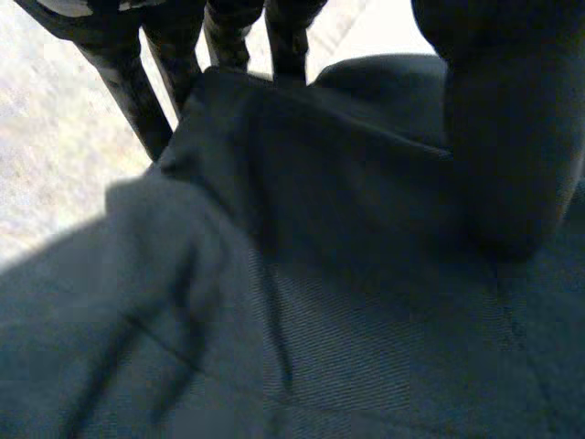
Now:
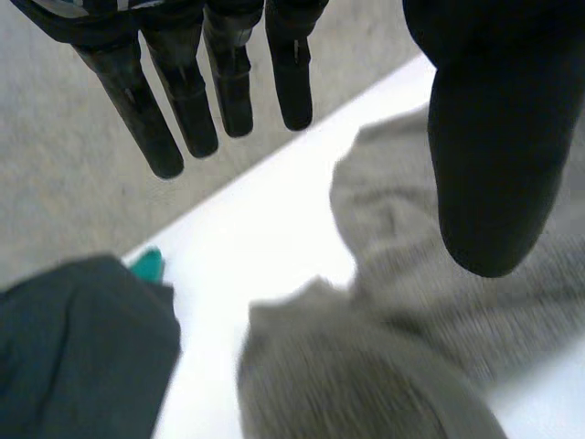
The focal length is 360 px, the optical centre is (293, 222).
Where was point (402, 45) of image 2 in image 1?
out of view
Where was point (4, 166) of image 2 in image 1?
[57, 132]
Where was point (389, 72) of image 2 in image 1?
out of view
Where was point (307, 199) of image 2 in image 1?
out of view
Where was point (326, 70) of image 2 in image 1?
out of view
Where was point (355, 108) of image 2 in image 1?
out of view
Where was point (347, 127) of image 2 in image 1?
out of view
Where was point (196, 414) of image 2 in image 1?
out of view
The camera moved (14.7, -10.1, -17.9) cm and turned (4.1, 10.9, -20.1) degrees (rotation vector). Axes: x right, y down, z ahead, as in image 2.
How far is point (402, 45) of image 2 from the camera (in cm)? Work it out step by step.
Match in image 1: out of view, so can't triangulate
Estimated depth ≈ 83.7 cm
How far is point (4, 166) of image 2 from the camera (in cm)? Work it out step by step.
Match in image 1: (57, 132)
Lens distortion: small
Without the rotation = (57, 132) rotated by (-4.1, -10.9, 20.1) degrees = (3, 50)
Parallax in y = 50 − 166 = -116 px
Pixels from centre = 50 − 222 = -172 px
Depth = (focal length × move down − pixels from centre × move ahead) ÷ parallax = (360 × (-10.1) − (-172) × (-17.9)) ÷ (-116) = (-3636 − 3078.8) ÷ (-116) = -6714.8 ÷ (-116) = 57.9 cm
